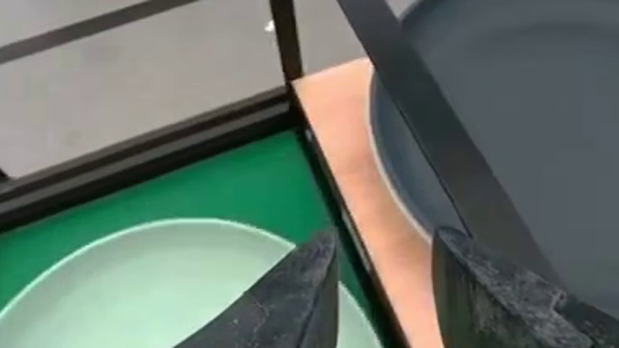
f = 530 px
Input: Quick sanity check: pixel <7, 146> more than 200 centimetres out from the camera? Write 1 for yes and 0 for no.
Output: 0
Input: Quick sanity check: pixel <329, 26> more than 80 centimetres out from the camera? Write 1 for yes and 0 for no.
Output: 1
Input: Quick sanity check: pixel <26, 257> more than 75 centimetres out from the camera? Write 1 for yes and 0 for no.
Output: 0
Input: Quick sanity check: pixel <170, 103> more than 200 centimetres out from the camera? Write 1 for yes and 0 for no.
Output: 0
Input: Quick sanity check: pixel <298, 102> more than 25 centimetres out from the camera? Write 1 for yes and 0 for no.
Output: 1
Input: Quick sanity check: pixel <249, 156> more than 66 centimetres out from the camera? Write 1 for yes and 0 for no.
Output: 0
